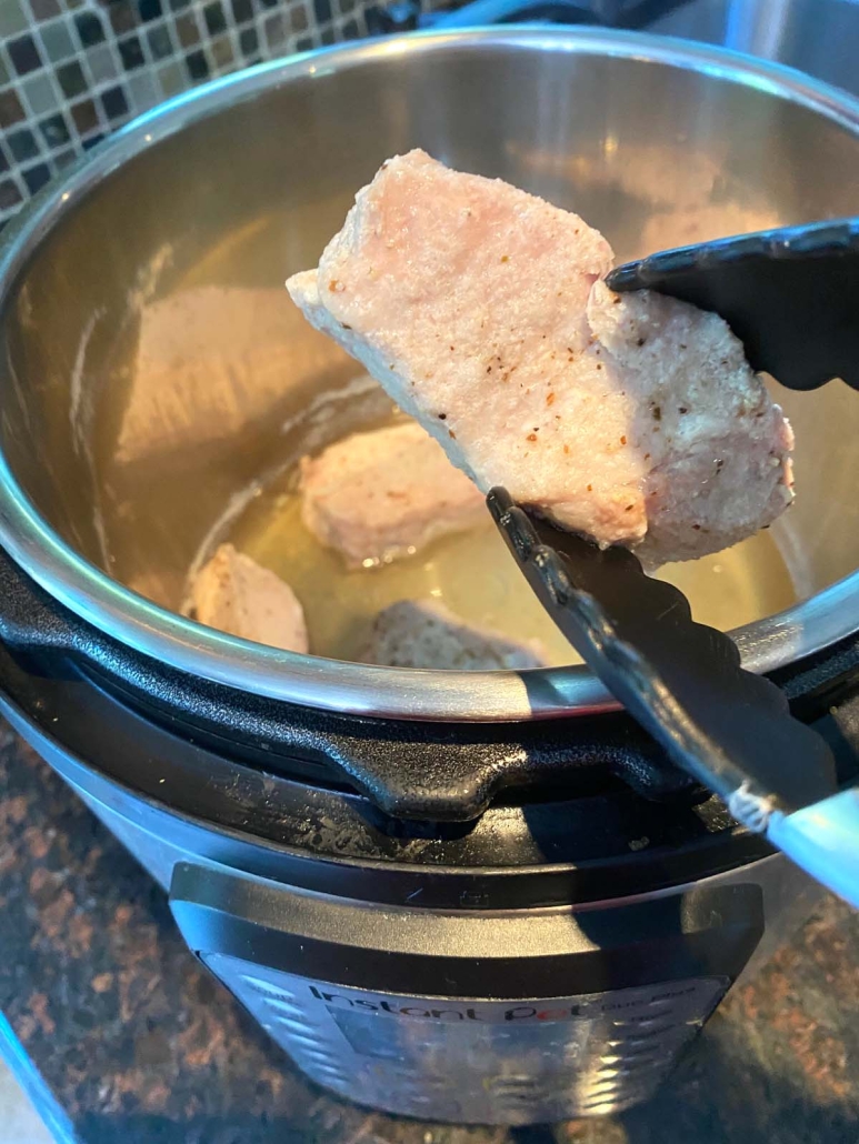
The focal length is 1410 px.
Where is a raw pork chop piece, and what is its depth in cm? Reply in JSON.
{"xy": [552, 364], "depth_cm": 34.8}
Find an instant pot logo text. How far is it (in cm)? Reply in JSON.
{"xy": [511, 1013], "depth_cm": 34.0}
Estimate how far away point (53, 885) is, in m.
0.468
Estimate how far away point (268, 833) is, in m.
0.328
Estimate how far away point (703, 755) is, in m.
0.261
